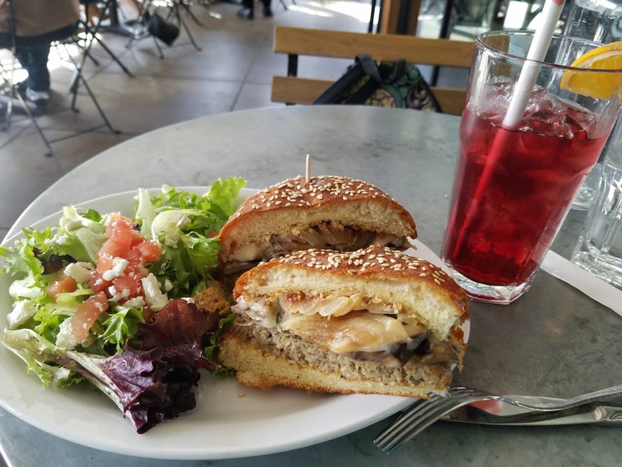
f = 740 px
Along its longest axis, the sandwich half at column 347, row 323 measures 11.0 cm.
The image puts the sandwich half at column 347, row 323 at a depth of 34.8 cm.
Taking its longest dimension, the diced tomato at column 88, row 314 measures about 2.5 cm.
